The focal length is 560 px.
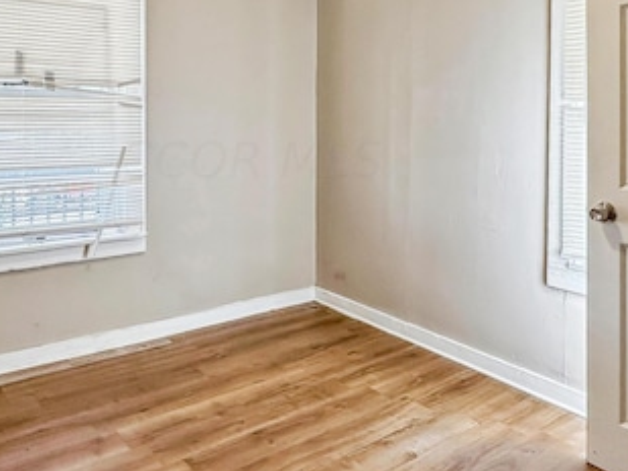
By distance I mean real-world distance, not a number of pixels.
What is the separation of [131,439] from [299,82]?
2.44 metres

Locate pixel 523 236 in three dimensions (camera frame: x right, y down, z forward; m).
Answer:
(0.99, -0.02, 2.86)

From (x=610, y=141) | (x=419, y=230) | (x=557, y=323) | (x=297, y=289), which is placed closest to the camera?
(x=610, y=141)

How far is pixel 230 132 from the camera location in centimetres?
345

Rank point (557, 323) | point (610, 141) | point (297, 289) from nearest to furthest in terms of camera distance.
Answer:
point (610, 141)
point (557, 323)
point (297, 289)

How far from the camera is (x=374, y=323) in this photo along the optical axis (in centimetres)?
367

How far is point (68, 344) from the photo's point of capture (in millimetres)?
2997

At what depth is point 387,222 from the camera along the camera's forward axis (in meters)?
3.51

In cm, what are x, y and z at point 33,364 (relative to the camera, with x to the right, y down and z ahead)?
(-148, 66, 288)

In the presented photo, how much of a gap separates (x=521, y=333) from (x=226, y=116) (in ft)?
6.60

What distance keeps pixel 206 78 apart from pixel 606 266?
228 cm

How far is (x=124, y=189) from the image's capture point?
3064mm

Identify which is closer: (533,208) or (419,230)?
(533,208)

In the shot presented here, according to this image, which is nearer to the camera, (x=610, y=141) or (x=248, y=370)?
(x=610, y=141)

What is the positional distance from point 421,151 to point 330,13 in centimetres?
120

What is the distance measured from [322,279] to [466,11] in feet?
6.60

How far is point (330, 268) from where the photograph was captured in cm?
397

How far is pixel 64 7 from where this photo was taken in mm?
2659

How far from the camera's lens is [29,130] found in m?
2.67

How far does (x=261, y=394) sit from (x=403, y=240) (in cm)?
127

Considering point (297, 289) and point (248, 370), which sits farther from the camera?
point (297, 289)

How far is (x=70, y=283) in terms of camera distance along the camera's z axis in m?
2.96

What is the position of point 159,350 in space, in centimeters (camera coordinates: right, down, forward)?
(-89, 63, 318)
